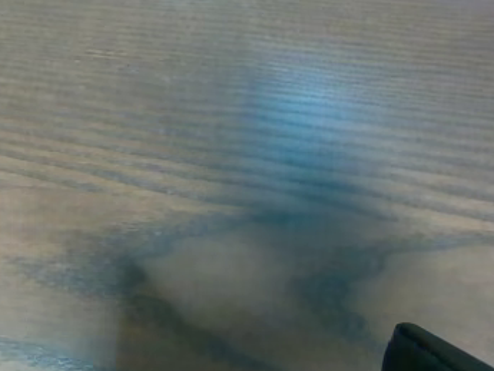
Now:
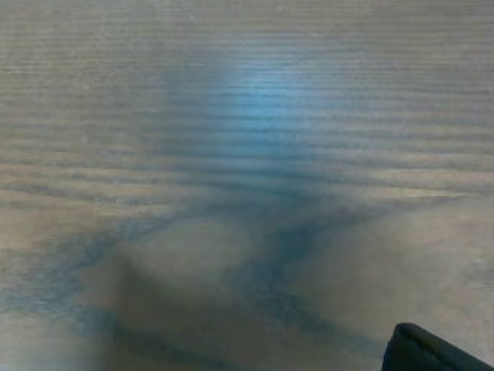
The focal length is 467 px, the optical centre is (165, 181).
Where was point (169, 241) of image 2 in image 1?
[238, 243]
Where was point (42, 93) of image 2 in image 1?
[123, 80]
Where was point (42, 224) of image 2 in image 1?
[112, 209]
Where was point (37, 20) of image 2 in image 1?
[124, 8]
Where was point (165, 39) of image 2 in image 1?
[250, 40]
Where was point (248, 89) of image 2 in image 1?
[331, 100]
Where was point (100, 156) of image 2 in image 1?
[176, 150]
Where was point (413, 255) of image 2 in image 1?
[489, 291]
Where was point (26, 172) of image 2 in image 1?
[101, 157]
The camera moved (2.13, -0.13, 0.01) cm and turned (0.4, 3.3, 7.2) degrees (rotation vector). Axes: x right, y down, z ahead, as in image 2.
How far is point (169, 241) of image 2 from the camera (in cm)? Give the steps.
In image 1: (238, 243)
Lens distortion: small
Corrected for the turn = (238, 243) rotated by (-0.4, -3.3, -7.2) degrees = (218, 238)
Parallax in x = 218 − 169 = 49 px
Pixels from centre = 218 − 165 = 53 px
Depth = (focal length × move right − pixels from centre × move ahead) ÷ parallax = (467 × 2.13 − 53 × 0.01) ÷ 49 = (994.71 − 0.53) ÷ 49 = 994.18 ÷ 49 = 20.3 cm
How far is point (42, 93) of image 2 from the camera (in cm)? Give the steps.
In image 1: (123, 80)
Lens distortion: small
Corrected for the turn = (123, 80) rotated by (-0.4, -3.3, -7.2) degrees = (84, 90)
Parallax in x = 84 − 42 = 42 px
Pixels from centre = 84 − 165 = -81 px
Depth = (focal length × move right − pixels from centre × move ahead) ÷ parallax = (467 × 2.13 − (-81) × 0.01) ÷ 42 = (994.71 − (-0.81)) ÷ 42 = 995.52 ÷ 42 = 23.7 cm
